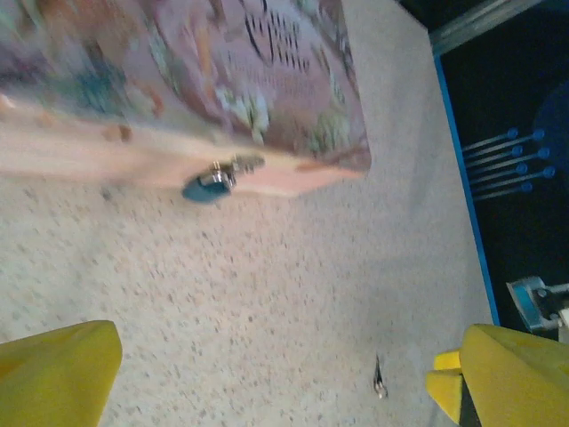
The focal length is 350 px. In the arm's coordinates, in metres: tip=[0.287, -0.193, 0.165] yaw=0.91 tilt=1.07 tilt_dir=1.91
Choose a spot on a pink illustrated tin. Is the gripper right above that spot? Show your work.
Pink illustrated tin: pixel (222, 80)
Where the gripper would land: (103, 338)
Gap right in the image ~ 0.010 m
Gap up in the image ~ 0.132 m
Image right, in the arm's axes = (cos(yaw), sin(yaw)) = (cos(0.91), sin(0.91)) = (0.614, 0.790)
Image up, in the arm's axes = (-sin(yaw), cos(yaw)) = (-0.790, 0.614)
Move = gap right * image right + gap up * image up = 0.010 * (0.614, 0.790) + 0.132 * (-0.790, 0.614) = (-0.098, 0.089) m
Goal = tip + move = (0.287, -0.193) + (-0.098, 0.089) = (0.189, -0.104) m
Distance to move = sqrt((-0.098)**2 + 0.089**2) = 0.132 m
Lined up (within 0.02 m)? 0.132 >= 0.02, so no
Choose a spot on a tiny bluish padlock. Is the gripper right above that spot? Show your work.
Tiny bluish padlock: pixel (206, 185)
Where the gripper would land: (103, 338)
Gap right in the image ~ 0.031 m
Gap up in the image ~ 0.092 m
Image right, in the arm's axes = (cos(yaw), sin(yaw)) = (cos(0.91), sin(0.91)) = (0.614, 0.790)
Image up, in the arm's axes = (-sin(yaw), cos(yaw)) = (-0.790, 0.614)
Move = gap right * image right + gap up * image up = 0.031 * (0.614, 0.790) + 0.092 * (-0.790, 0.614) = (-0.054, 0.081) m
Goal = tip + move = (0.287, -0.193) + (-0.054, 0.081) = (0.233, -0.112) m
Distance to move = sqrt((-0.054)**2 + 0.081**2) = 0.097 m
Lined up (within 0.02 m)? 0.097 >= 0.02, so no
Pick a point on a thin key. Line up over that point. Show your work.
Thin key: pixel (379, 377)
Where the gripper would land: (103, 338)
Gap right in the image ~ 0.277 m
Gap up in the image ~ -0.035 m
Image right, in the arm's axes = (cos(yaw), sin(yaw)) = (cos(0.91), sin(0.91)) = (0.614, 0.790)
Image up, in the arm's axes = (-sin(yaw), cos(yaw)) = (-0.790, 0.614)
Move = gap right * image right + gap up * image up = 0.277 * (0.614, 0.790) + (-0.035) * (-0.790, 0.614) = (0.198, 0.197) m
Goal = tip + move = (0.287, -0.193) + (0.198, 0.197) = (0.485, 0.004) m
Distance to move = sqrt(0.198**2 + 0.197**2) = 0.279 m
Already lined up (within 0.02 m)? 0.279 >= 0.02, so no
